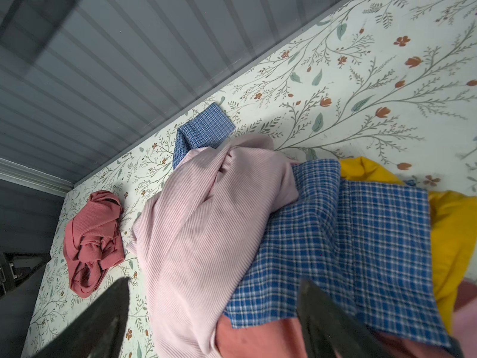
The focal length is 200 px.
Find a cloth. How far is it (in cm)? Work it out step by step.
Pixel: (94, 252)
Opposite edges: (63, 245), (122, 242)
Apparent size = √((122 - 63)² + (245 - 242)²) = 59 px
True size ≈ 13.9 cm
Depth = focal length · true size / apparent size = 200 · 13.9 / 59 = 47.1 cm
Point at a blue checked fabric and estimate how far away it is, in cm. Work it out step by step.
Pixel: (203, 132)
Opposite edges: (173, 155), (226, 116)
Apparent size = √((226 - 173)² + (155 - 116)²) = 66 px
True size ≈ 13.8 cm
Depth = focal length · true size / apparent size = 200 · 13.8 / 66 = 41.8 cm
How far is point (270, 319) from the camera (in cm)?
11.2
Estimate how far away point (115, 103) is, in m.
0.535
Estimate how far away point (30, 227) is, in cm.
69.2
